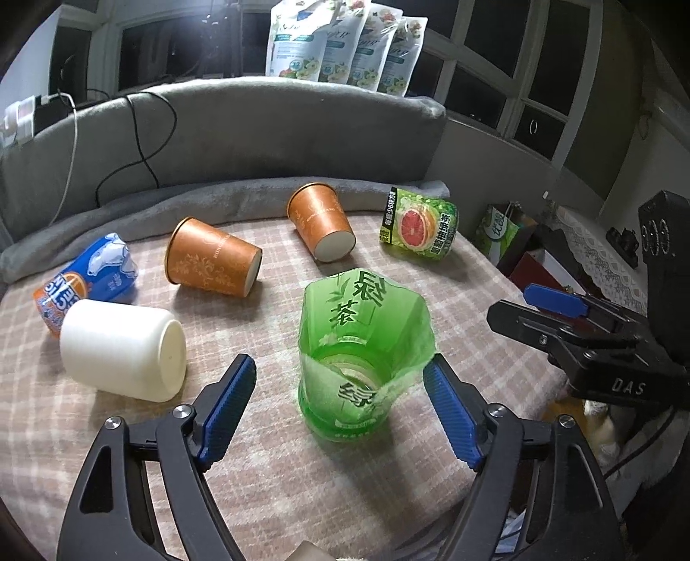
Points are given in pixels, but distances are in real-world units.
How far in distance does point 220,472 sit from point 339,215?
27.1 cm

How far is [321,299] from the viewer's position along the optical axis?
0.127 metres

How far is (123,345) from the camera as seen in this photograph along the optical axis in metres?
0.123

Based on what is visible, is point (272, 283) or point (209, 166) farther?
point (209, 166)

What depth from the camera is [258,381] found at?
7.60 inches

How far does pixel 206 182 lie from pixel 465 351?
38.9 centimetres

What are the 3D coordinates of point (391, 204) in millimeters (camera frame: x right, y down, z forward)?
(63, -100, 310)

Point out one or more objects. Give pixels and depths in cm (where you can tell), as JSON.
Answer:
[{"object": "white cup", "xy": [123, 350], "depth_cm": 12.3}, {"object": "grey cushion", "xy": [259, 130], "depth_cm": 30.0}, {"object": "grapefruit-label cup", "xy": [418, 229], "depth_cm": 30.8}, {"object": "blue-orange cup", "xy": [86, 281]}, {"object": "green cut-bottle cup", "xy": [362, 358], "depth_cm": 15.3}]

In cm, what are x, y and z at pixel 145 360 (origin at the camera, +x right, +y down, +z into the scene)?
(-12.0, 4.5, 12.7)

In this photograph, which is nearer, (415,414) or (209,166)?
(415,414)

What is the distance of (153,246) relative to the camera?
0.907ft

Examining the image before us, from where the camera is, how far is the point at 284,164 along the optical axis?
0.353 metres

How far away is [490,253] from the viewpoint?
656mm

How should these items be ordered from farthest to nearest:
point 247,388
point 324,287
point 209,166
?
point 209,166 > point 324,287 > point 247,388

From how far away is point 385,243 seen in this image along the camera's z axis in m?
0.366

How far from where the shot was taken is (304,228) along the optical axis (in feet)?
0.968

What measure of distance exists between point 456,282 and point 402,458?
0.787 ft

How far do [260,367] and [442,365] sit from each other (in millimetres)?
151
